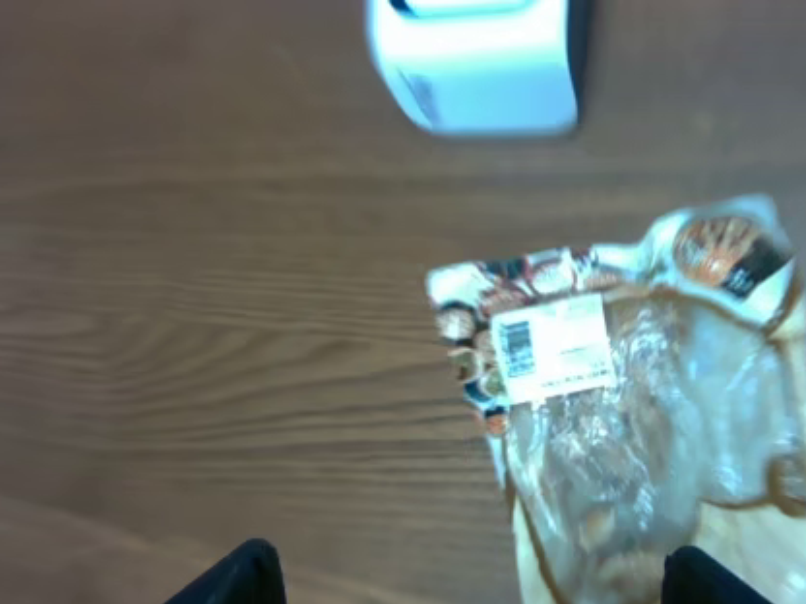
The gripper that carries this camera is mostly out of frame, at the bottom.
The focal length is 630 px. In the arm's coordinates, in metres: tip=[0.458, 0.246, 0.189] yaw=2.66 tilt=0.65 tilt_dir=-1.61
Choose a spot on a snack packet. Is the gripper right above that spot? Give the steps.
Snack packet: at (630, 345)
Spot straight below the gripper: (625, 487)
Offset right in the picture ≈ 0.004 m
Offset up in the picture ≈ 0.063 m
Picture right, in the arm's axes = (cos(yaw), sin(yaw)) = (cos(2.66), sin(2.66)) = (-0.886, 0.463)
Picture up, in the arm's axes = (-sin(yaw), cos(yaw)) = (-0.463, -0.886)
Move = offset right · picture right + offset up · picture up = 0.004 · (-0.886, 0.463) + 0.063 · (-0.463, -0.886) = (-0.033, -0.054) m
New position = tip + move = (0.458, 0.246) + (-0.033, -0.054) = (0.425, 0.192) m
Length of the move = √((-0.033)² + (-0.054)²) = 0.063 m
Lined up (within 0.02 m)? 0.063 ≥ 0.02, so no
